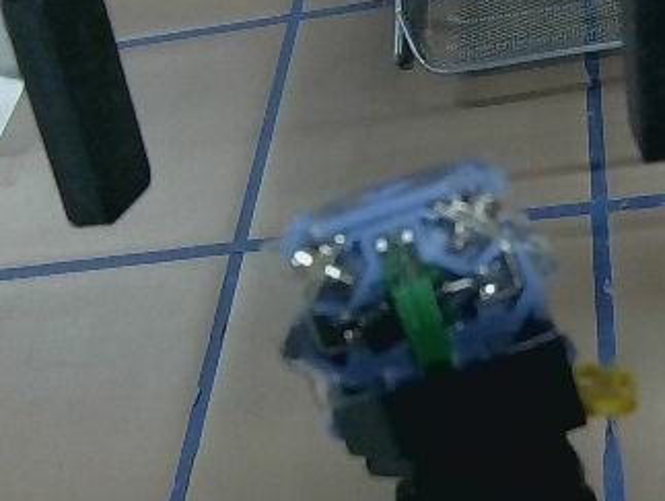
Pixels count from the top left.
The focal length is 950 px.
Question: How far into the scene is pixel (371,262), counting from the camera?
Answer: approx. 124 mm

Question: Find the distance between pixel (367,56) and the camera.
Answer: approx. 725 mm

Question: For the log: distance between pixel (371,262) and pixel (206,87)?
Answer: approx. 660 mm

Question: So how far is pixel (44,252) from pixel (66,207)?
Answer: approx. 551 mm

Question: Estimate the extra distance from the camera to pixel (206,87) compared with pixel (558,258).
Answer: approx. 207 mm

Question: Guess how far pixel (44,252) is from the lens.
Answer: approx. 705 mm

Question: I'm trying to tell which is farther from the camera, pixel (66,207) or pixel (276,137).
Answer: pixel (276,137)

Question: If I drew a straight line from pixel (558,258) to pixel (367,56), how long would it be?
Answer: approx. 251 mm

